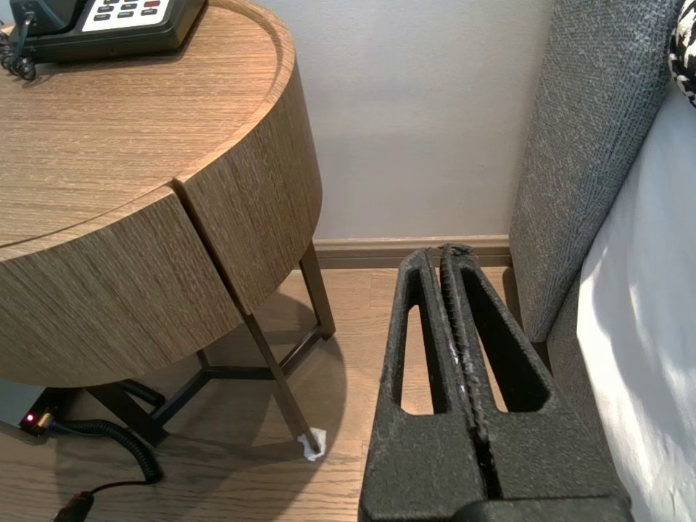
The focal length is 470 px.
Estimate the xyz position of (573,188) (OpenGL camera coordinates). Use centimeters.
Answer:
(20.2, 6.5, -41.3)

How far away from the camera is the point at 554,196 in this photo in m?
0.479

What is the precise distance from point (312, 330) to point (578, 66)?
65.8 centimetres

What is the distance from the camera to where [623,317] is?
38.4cm

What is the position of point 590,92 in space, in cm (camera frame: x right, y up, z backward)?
(18.6, 12.9, -35.2)

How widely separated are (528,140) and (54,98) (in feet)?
1.691

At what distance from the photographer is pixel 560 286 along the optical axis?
0.509m

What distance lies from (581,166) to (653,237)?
94mm

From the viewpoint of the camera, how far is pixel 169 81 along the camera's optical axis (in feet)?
1.167

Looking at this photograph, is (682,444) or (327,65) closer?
(682,444)

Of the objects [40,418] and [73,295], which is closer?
[73,295]

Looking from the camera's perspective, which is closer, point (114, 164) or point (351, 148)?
point (114, 164)

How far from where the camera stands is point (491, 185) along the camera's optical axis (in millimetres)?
754

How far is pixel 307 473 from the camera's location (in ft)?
2.507

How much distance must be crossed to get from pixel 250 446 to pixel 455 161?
582 mm

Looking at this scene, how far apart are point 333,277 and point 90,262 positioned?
76.8 cm

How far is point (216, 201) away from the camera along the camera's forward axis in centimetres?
31.7

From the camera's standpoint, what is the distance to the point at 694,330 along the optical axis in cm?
29.3

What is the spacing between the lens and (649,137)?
31.0cm

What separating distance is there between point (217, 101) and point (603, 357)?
41.5cm

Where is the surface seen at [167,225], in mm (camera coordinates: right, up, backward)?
(-115, 23, -303)
